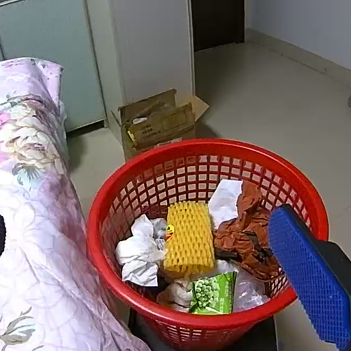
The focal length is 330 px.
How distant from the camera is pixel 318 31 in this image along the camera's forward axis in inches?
71.92

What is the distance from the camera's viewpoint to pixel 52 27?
1.132 m

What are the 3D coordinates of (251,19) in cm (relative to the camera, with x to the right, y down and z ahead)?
(62.1, -119.0, 230.5)

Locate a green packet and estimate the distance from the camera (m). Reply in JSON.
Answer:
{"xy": [214, 294], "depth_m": 0.275}

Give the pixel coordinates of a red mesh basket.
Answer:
(133, 190)

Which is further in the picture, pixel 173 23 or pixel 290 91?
pixel 290 91

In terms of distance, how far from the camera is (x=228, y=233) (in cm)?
31.5

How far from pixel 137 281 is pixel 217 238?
3.61 inches

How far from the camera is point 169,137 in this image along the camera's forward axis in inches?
47.59

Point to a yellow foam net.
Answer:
(189, 239)

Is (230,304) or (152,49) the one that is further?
(152,49)

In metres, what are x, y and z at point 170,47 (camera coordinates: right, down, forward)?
(-0.014, -0.479, 1.161)

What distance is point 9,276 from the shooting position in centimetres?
20.7

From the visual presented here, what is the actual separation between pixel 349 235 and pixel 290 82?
3.694 ft

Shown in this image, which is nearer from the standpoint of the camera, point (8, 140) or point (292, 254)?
point (292, 254)

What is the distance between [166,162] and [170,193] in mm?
40

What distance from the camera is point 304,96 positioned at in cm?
169.9

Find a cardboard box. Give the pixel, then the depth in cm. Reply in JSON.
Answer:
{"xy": [161, 120], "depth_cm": 115.4}

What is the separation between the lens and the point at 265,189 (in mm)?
341

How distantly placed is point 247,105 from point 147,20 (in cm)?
79.1

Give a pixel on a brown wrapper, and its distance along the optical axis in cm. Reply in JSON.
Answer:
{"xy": [246, 234], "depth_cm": 29.5}

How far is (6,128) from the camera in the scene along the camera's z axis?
13.79 inches
